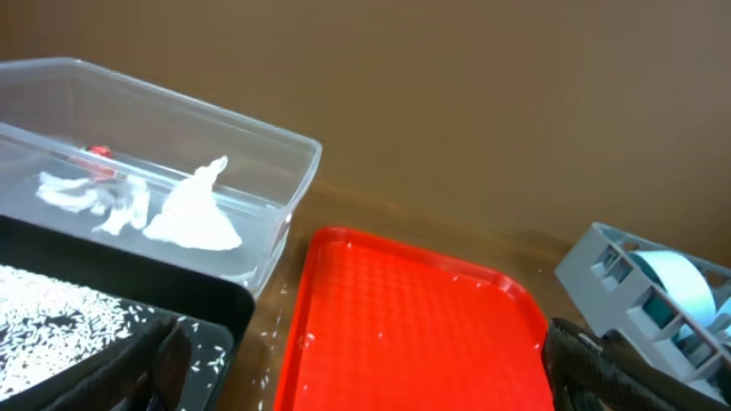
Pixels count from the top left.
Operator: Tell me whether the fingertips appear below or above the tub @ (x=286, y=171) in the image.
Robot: Below.
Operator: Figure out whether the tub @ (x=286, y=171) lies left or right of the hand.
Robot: Left.
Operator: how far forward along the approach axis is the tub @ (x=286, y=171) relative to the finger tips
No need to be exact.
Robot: 36 centimetres.
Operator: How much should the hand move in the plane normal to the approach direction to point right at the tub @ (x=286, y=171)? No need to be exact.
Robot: Left by 10 centimetres / down by 9 centimetres.
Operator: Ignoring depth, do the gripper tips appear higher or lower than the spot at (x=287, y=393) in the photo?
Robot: Higher.
